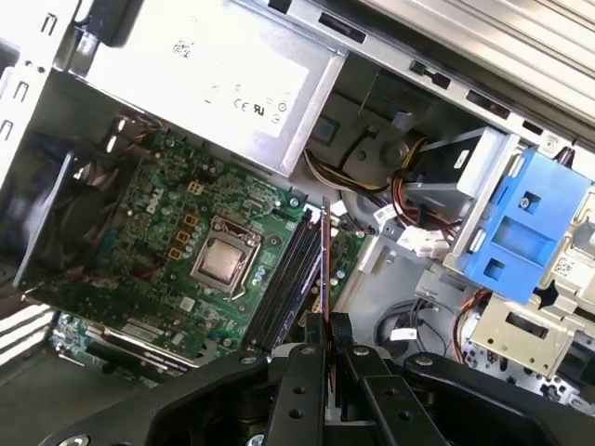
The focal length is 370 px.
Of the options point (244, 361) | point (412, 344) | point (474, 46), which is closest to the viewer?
point (244, 361)

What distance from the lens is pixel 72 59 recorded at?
0.664 ft

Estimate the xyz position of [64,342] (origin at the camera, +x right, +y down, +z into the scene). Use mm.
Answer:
(-237, 117, 369)

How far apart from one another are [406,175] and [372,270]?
0.409 ft

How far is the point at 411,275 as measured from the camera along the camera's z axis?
387 mm

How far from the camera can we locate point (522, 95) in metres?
0.20

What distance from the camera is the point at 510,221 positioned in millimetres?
213

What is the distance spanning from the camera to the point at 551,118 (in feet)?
0.66

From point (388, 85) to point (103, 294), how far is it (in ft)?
0.99

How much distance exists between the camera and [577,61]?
195 millimetres

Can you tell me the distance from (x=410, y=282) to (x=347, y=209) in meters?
0.10

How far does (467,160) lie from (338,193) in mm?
156

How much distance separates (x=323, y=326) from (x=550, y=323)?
0.17m

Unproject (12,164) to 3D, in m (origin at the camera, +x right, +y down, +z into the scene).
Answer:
(-0.156, -0.034, 0.199)

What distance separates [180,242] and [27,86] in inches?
7.59

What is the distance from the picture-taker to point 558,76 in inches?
7.72

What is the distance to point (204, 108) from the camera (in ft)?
0.69

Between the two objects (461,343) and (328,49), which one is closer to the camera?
(328,49)

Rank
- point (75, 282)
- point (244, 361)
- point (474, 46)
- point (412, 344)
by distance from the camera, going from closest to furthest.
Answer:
point (244, 361)
point (474, 46)
point (75, 282)
point (412, 344)

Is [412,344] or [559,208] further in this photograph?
[412,344]

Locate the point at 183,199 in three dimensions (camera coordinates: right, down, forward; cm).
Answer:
(-11.1, -2.7, 35.6)

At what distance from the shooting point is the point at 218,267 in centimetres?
35.9
